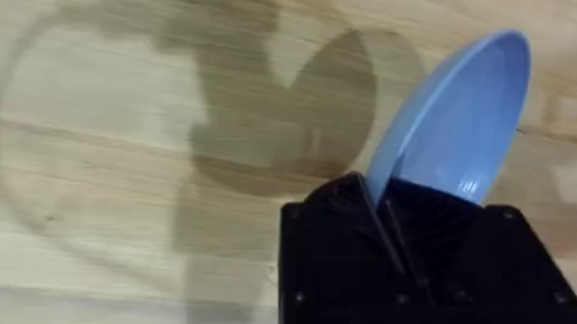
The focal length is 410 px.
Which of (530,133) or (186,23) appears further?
(530,133)

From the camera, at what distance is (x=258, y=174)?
381mm

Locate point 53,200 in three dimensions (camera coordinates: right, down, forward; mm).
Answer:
(-196, 32, 337)

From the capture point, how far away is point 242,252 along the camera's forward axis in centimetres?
39.3

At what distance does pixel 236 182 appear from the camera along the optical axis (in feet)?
1.24

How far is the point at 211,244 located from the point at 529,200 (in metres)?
0.36

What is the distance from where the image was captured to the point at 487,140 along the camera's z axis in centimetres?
26.0

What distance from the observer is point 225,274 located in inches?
15.48

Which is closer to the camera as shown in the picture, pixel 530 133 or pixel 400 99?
pixel 400 99

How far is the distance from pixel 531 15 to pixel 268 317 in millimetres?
407

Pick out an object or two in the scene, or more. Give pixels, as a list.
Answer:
- plate (457, 120)

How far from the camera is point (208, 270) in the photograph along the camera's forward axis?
1.271 feet

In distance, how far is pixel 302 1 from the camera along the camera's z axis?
0.36 meters

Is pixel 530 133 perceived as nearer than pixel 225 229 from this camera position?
No

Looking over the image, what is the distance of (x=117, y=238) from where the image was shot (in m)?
0.36

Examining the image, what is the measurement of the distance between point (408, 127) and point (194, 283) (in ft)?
0.91

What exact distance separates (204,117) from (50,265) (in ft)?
0.60

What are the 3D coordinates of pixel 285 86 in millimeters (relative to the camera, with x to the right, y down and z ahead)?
(-3, -68, 372)
